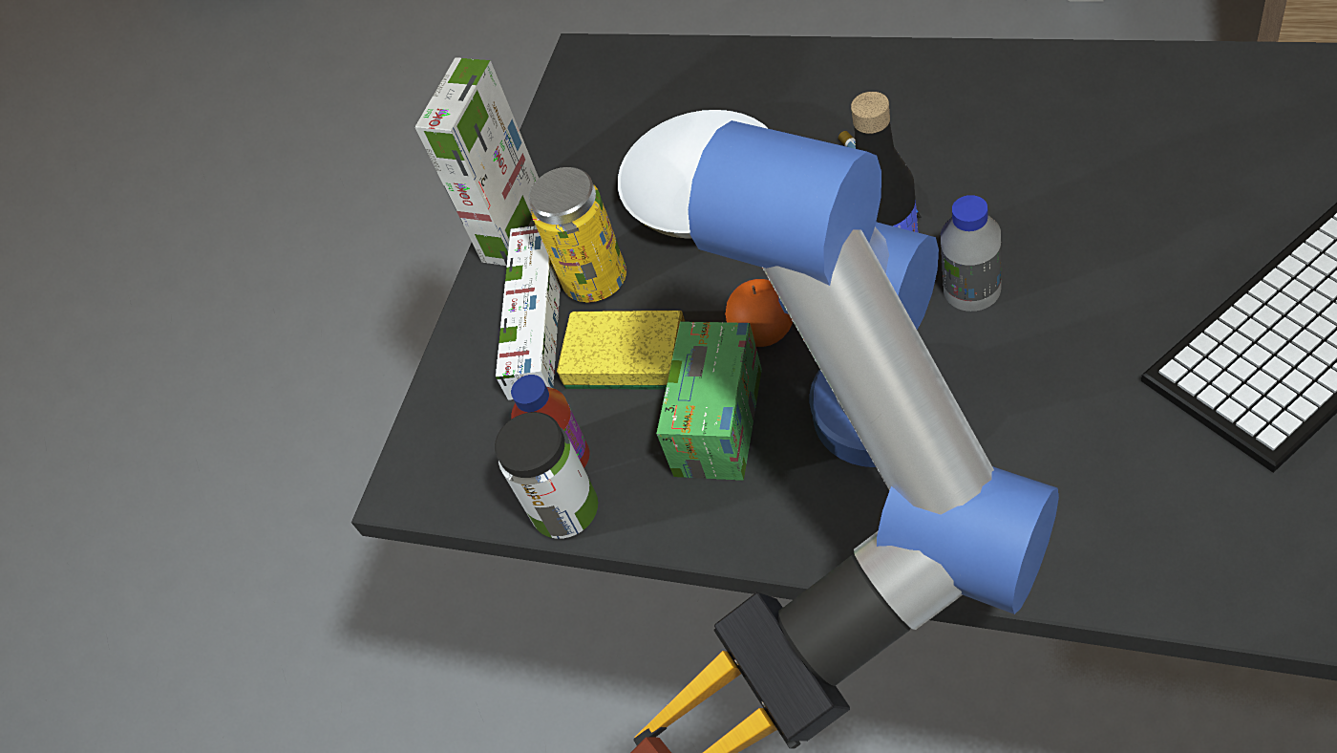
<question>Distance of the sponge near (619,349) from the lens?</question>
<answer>122 centimeters</answer>
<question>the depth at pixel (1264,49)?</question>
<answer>130 centimeters</answer>
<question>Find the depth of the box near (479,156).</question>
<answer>124 centimeters</answer>
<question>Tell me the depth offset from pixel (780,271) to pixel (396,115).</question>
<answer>219 centimeters</answer>
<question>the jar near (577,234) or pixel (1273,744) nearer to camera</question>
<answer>The jar near (577,234)</answer>
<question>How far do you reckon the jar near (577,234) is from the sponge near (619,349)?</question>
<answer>11 centimeters</answer>
